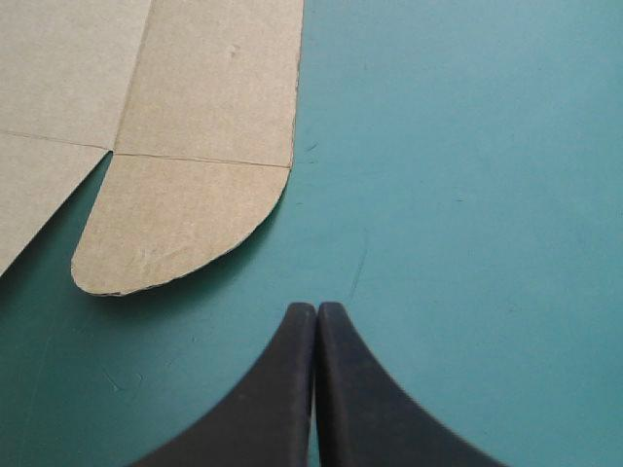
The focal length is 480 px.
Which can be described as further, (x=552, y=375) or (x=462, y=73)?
(x=462, y=73)

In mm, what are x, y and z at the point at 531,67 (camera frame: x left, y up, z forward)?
(-136, 88, 299)

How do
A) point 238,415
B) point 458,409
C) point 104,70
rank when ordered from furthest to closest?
point 104,70 → point 458,409 → point 238,415

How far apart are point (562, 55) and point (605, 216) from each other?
116 mm

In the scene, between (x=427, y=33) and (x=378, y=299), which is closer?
(x=378, y=299)

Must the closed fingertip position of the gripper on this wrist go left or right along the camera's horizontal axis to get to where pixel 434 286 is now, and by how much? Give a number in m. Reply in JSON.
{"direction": "right", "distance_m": 0.056}

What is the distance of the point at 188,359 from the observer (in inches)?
7.90

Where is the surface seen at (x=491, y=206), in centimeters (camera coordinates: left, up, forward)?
(-9.2, 0.2, 24.7)

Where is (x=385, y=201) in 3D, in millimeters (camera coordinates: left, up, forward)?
(-38, 5, 244)

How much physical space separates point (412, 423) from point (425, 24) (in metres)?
0.29

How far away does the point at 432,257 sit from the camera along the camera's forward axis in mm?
230

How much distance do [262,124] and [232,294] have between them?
0.321 ft

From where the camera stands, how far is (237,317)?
0.690 ft

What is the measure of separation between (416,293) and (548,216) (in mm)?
85

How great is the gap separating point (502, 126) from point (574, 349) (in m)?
0.12

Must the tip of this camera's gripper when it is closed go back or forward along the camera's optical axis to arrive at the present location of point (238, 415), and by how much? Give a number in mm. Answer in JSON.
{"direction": "back", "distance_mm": 51}

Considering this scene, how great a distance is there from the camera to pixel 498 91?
0.29m

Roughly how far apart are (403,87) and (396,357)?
15.8cm

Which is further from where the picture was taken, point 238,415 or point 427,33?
point 427,33

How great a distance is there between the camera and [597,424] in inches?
7.78

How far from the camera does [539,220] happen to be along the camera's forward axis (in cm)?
24.5

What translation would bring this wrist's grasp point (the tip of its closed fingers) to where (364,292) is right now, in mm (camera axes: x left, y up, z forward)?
(-23, -5, 97)

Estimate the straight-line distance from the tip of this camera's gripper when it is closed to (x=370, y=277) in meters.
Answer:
0.10

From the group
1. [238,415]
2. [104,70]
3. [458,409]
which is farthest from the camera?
[104,70]

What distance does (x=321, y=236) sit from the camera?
0.760 feet

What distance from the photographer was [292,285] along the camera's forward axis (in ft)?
0.72

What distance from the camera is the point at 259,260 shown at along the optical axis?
8.83 inches
